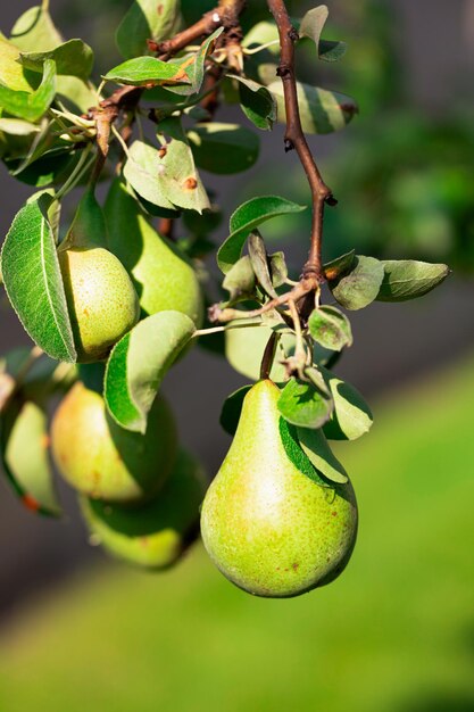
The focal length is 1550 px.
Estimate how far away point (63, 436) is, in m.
0.890
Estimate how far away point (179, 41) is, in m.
0.776
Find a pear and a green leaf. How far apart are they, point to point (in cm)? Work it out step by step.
Pear: at (274, 510), depth ≈ 69.1 cm
Green leaf: at (143, 366), depth ≈ 65.8 cm
Difference in the image plane ≈ 8.5 cm
Depth difference = 69.1 - 65.8 = 3.3 cm
Total distance = √(difference in the image plane² + depth difference²) = √(8.5² + 3.3²) = 9.1 cm
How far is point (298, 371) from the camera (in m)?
0.640
